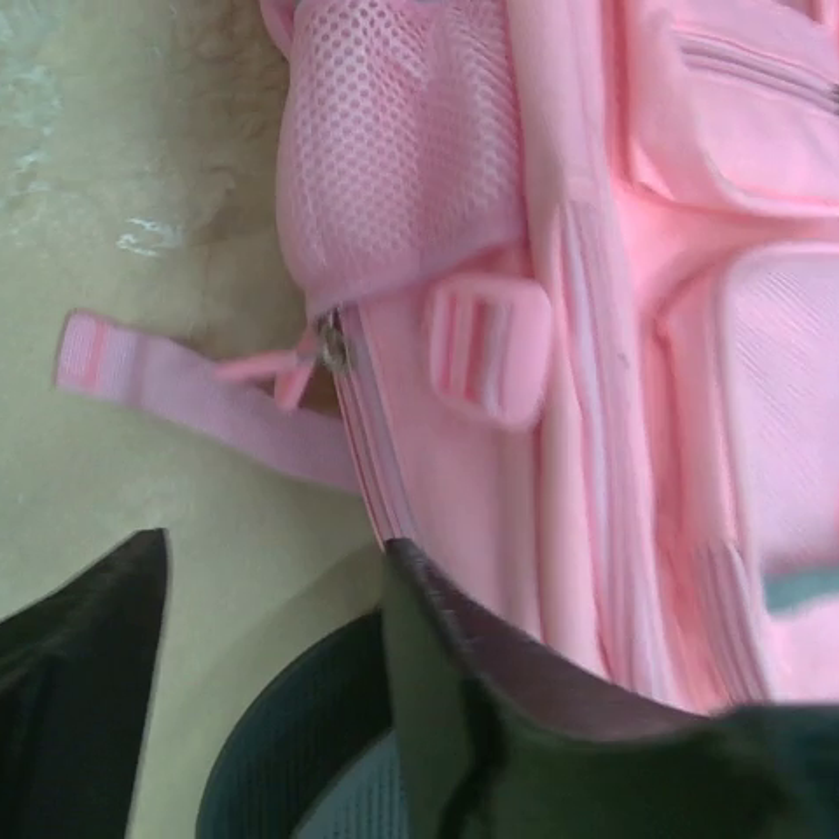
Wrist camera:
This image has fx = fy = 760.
Query: Quick one: is the pink buckle at [490, 315] under 60 millimetres wide? Yes or no?
Result: Yes.
Query: Where along the depth axis is the bag at [675, 339], counting from the camera? Roughly is fine. Spell it out.
Result: One hundred eighty-seven millimetres.
